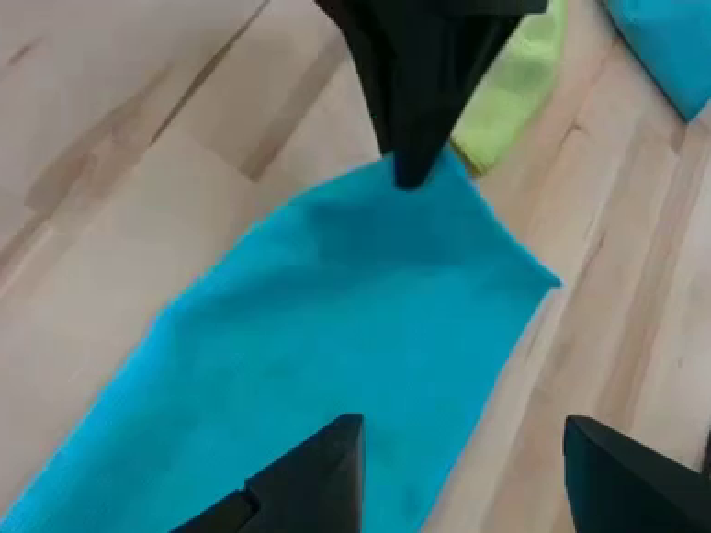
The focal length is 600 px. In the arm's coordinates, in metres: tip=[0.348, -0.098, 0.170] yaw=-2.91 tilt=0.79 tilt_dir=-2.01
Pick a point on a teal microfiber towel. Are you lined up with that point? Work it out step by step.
Teal microfiber towel: pixel (359, 313)
Going straight down, the gripper lands at: (232, 463)
Offset right in the picture: about 0.053 m
Offset up in the picture: about 0.070 m
Picture right, in the arm's axes = (cos(yaw), sin(yaw)) = (cos(-2.91), sin(-2.91)) = (-0.973, -0.230)
Picture up, in the arm's axes = (-sin(yaw), cos(yaw)) = (0.230, -0.973)
Move = offset right * picture right + offset up * picture up = 0.053 * (-0.973, -0.230) + 0.070 * (0.230, -0.973) = (-0.035, -0.080) m
New position = tip + move = (0.348, -0.098) + (-0.035, -0.080) = (0.313, -0.178) m
Distance to move = sqrt((-0.035)^2 + (-0.080)^2) = 0.087 m
Lined up (within 0.02 m)? 0.087 >= 0.02, so no
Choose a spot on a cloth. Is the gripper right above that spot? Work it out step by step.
Cloth: pixel (513, 89)
Going straight down, the gripper lands at: (232, 463)
Offset right in the picture: about 0.141 m
Offset up in the picture: about 0.212 m
Picture right, in the arm's axes = (cos(yaw), sin(yaw)) = (cos(-2.91), sin(-2.91)) = (-0.973, -0.230)
Picture up, in the arm's axes = (-sin(yaw), cos(yaw)) = (0.230, -0.973)
Move = offset right * picture right + offset up * picture up = 0.141 * (-0.973, -0.230) + 0.212 * (0.230, -0.973) = (-0.088, -0.239) m
New position = tip + move = (0.348, -0.098) + (-0.088, -0.239) = (0.260, -0.337) m
Distance to move = sqrt((-0.088)^2 + (-0.239)^2) = 0.255 m
Lined up (within 0.02 m)? 0.255 >= 0.02, so no
